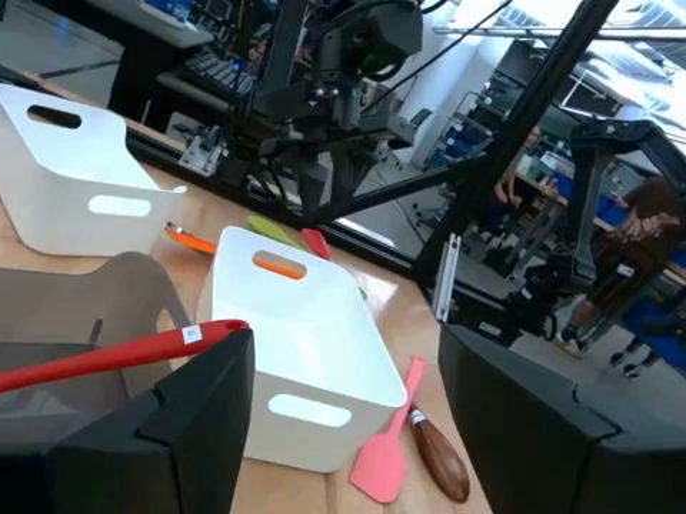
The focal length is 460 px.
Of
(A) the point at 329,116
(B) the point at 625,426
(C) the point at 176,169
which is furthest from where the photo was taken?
(C) the point at 176,169

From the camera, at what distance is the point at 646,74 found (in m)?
4.61

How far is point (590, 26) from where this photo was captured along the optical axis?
0.68 m

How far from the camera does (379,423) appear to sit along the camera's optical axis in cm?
31.6

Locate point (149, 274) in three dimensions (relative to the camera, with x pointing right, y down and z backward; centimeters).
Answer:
(-13.5, 1.2, -31.0)

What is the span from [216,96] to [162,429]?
104.8 centimetres

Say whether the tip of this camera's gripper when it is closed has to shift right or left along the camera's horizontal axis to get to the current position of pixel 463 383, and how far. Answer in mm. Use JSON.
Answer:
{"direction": "right", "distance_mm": 24}

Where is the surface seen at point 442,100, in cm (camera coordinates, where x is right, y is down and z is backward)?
(98.2, -156.9, -476.0)

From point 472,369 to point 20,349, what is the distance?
1.031ft

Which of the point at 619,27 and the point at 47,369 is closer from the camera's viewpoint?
the point at 47,369

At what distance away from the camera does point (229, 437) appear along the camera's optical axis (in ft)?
0.26

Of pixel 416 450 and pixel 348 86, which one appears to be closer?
pixel 416 450

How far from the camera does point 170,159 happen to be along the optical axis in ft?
2.27

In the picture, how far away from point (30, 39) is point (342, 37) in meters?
4.28

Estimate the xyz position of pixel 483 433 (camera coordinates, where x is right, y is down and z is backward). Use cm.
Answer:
(2.6, 3.3, -8.7)

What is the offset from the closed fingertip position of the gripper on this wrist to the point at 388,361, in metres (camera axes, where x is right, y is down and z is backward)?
(0.033, 0.059, -0.245)

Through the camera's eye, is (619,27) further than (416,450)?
Yes

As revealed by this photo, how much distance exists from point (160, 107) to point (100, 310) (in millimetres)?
807

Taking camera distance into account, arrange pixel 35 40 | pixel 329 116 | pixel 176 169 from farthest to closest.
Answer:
pixel 35 40
pixel 176 169
pixel 329 116

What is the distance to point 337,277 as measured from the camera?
463mm

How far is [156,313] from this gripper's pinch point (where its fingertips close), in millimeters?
237

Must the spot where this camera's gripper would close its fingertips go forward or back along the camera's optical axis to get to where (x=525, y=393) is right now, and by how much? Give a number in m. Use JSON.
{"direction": "back", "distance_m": 0.036}

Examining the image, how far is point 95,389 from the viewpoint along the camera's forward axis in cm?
29.6

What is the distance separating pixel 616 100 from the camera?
4.74 m

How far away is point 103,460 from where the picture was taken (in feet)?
0.13

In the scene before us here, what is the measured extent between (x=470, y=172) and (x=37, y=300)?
25.50 inches

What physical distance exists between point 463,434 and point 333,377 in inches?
12.90
